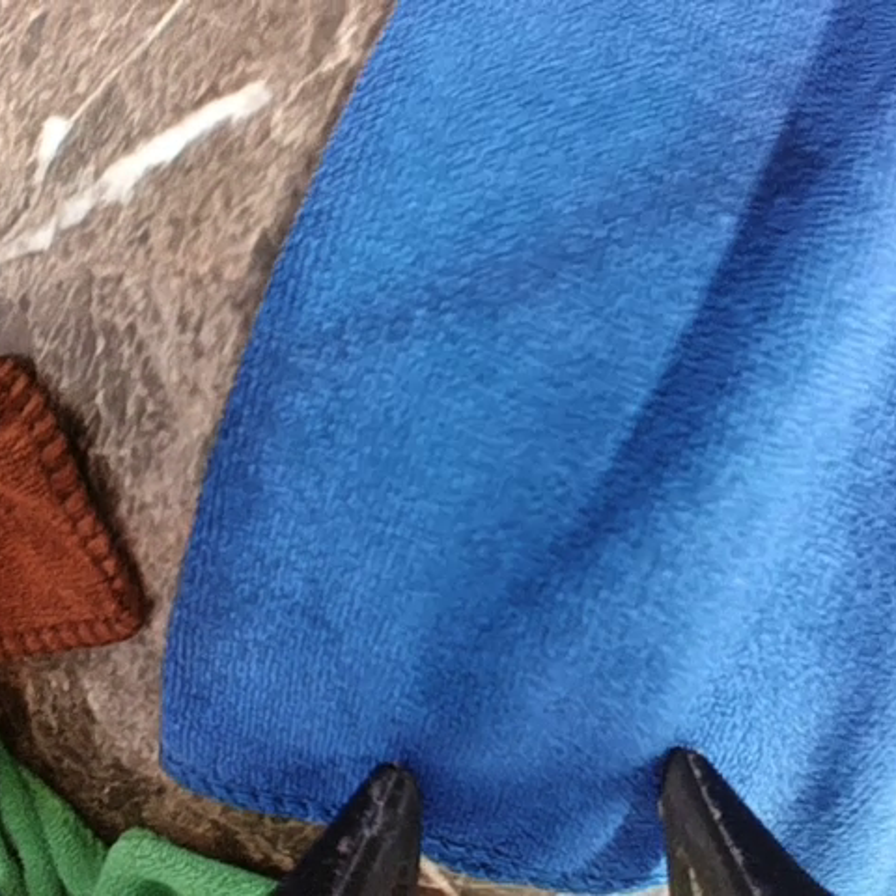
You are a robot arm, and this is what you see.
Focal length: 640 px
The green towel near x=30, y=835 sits twelve centimetres from the gripper's fingertips.
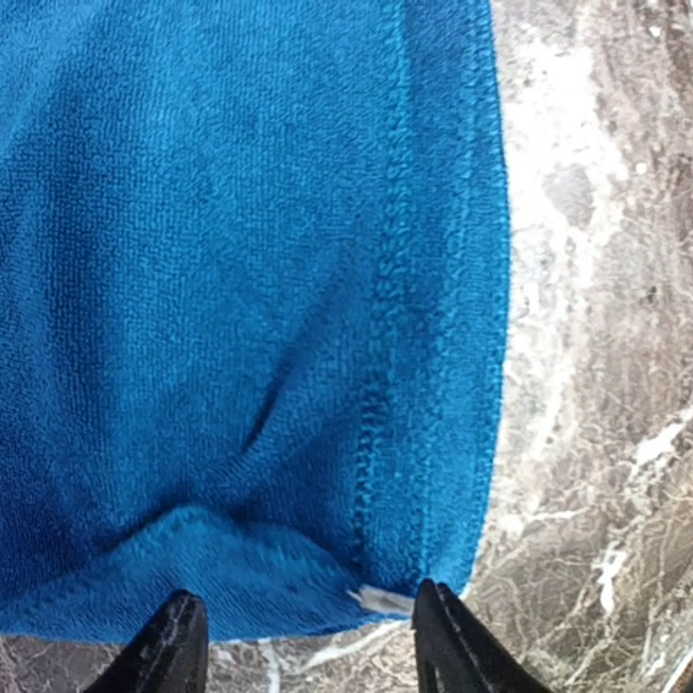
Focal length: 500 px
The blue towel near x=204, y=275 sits eight centimetres from the gripper's fingertips.
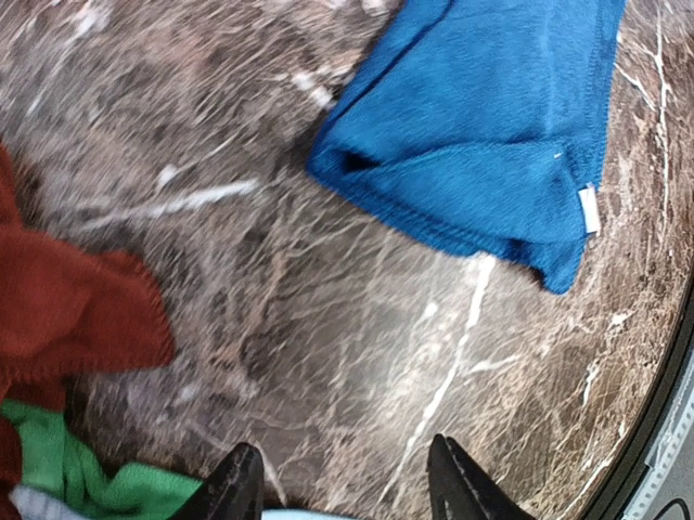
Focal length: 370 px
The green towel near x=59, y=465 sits fourteen centimetres from the gripper's fingertips.
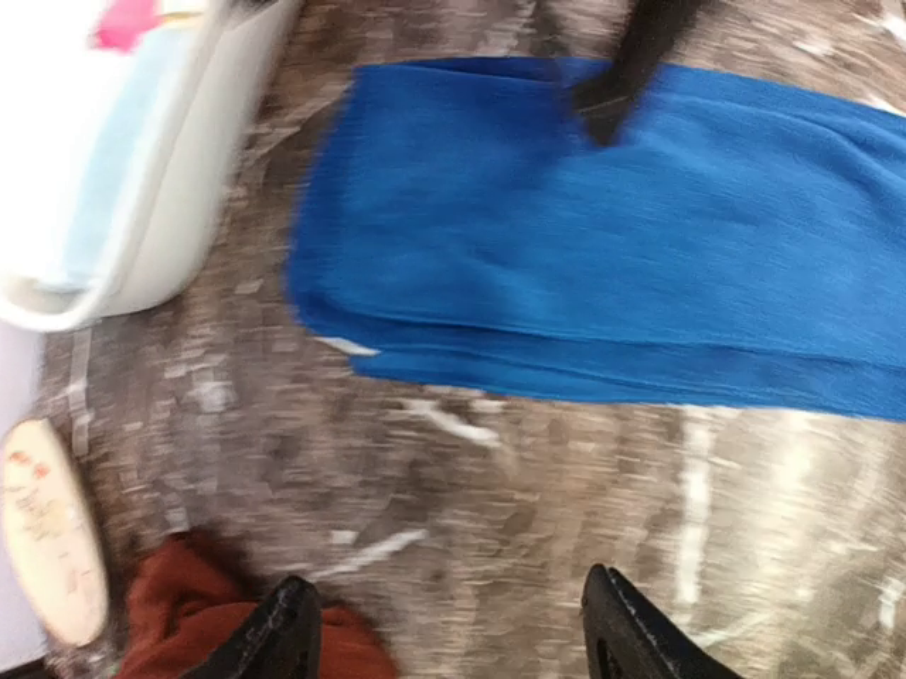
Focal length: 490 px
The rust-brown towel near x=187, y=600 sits twenty-three centimetres from the gripper's fingertips.
